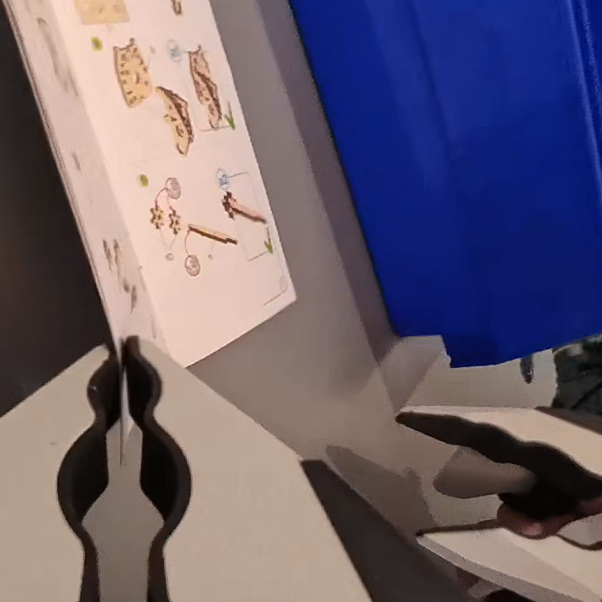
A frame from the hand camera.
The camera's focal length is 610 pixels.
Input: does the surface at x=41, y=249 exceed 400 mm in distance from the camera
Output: No
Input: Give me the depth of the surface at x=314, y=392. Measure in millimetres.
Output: About 288 mm
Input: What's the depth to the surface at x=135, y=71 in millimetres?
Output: About 222 mm
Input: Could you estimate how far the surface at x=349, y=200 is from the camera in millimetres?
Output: About 348 mm
